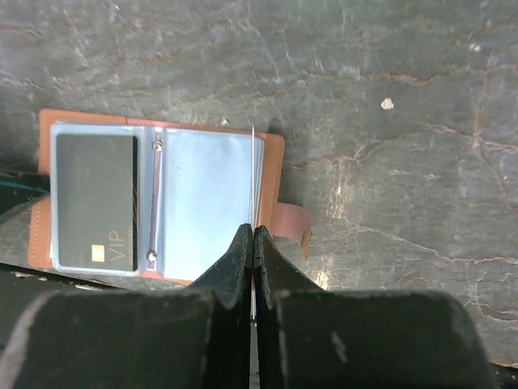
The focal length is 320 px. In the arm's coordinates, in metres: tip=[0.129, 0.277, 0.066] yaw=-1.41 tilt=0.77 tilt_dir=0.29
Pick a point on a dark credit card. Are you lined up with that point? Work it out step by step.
Dark credit card: pixel (95, 166)
Where the gripper would land if it went straight down: (263, 214)
Error right in the image ≈ -0.105 m
Error up in the image ≈ 0.030 m
Image right, in the arm's axes = (cos(yaw), sin(yaw)) = (cos(-1.41), sin(-1.41)) = (0.160, -0.987)
Image up, in the arm's axes = (-sin(yaw), cos(yaw)) = (0.987, 0.160)
Move = error right × image right + error up × image up = -0.105 × (0.160, -0.987) + 0.030 × (0.987, 0.160) = (0.013, 0.108) m
Goal = tip + move = (0.129, 0.277) + (0.013, 0.108) = (0.142, 0.385) m
Length of the move = √(0.013² + 0.108²) = 0.109 m
Lined up (within 0.02 m)? 0.109 ≥ 0.02, so no
